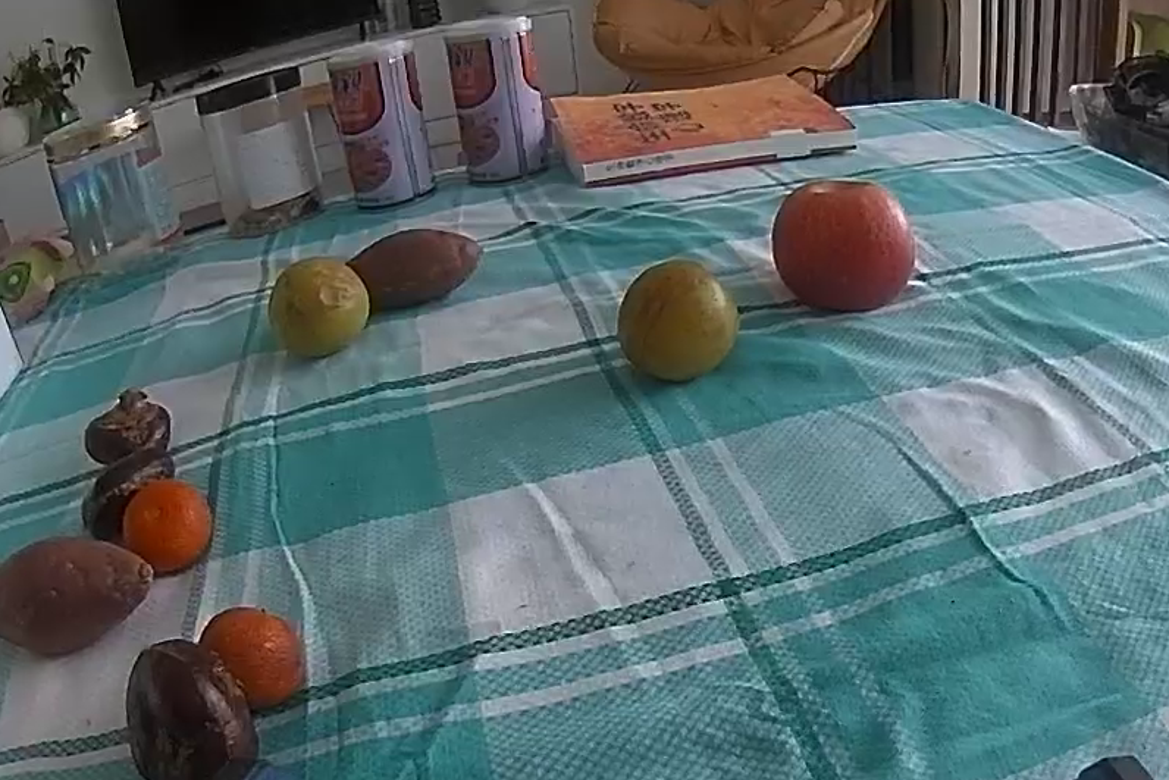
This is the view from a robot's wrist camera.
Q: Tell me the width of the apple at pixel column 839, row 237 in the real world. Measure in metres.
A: 0.07 m
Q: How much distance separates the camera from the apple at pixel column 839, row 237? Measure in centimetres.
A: 39 cm
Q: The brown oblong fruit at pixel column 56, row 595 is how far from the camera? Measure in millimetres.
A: 250 mm
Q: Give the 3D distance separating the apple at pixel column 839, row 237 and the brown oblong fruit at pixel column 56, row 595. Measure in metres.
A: 0.35 m
